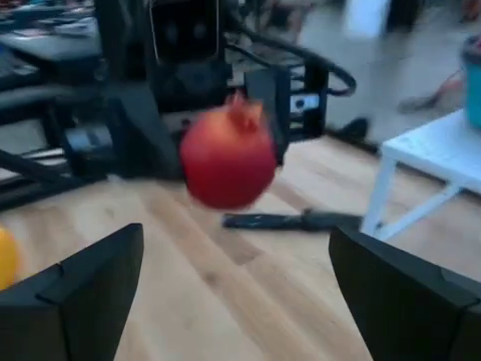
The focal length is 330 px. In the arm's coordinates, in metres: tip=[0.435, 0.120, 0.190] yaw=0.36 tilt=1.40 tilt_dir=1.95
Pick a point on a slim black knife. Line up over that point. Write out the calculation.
Slim black knife: at (287, 221)
Going straight down, the gripper lands: below the picture
Gap right in the picture ≈ 0.078 m
Gap up in the picture ≈ 0.254 m
Picture right, in the arm's axes = (cos(yaw), sin(yaw)) = (cos(0.36), sin(0.36)) = (0.936, 0.352)
Picture up, in the arm's axes = (-sin(yaw), cos(yaw)) = (-0.352, 0.936)
Move = gap right · picture right + gap up · picture up = 0.078 · (0.936, 0.352) + 0.254 · (-0.352, 0.936) = (-0.016, 0.265) m
Target = tip + move = (0.435, 0.120) + (-0.016, 0.265) = (0.419, 0.385) m
Distance to move = √((-0.016)² + 0.265²) = 0.265 m
Lined up before the move (within 0.02 m)? 0.265 ≥ 0.02, so no
